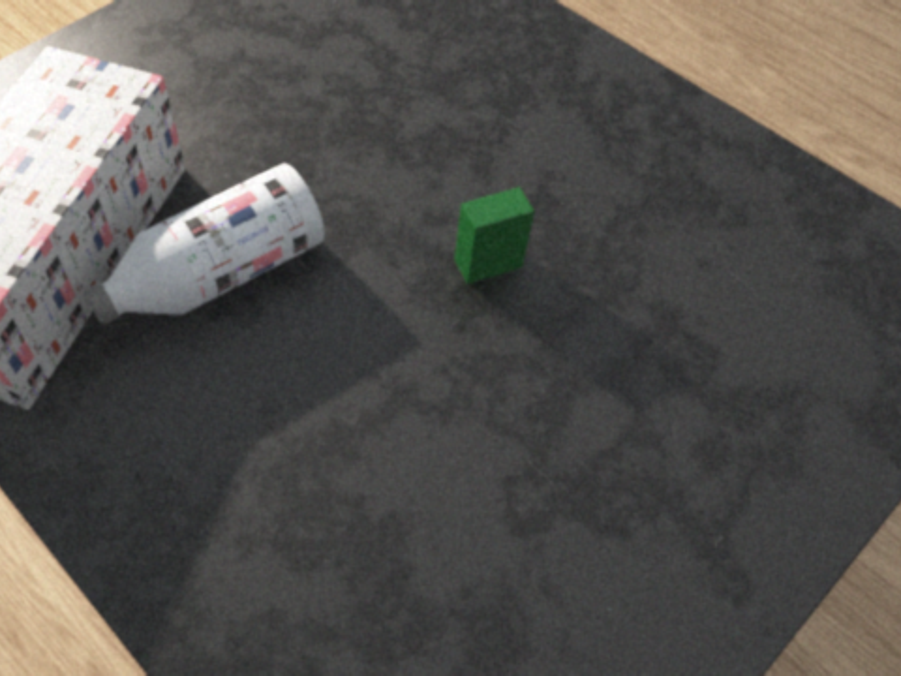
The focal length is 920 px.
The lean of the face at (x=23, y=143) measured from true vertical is 90°.
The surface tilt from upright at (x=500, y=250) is 0°.
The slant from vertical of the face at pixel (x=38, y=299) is 0°.
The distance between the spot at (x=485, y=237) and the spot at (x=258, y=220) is 7in.
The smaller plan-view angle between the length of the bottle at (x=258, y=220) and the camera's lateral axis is 37°.
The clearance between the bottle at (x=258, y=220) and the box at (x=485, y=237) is 4in.
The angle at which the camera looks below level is 57°.
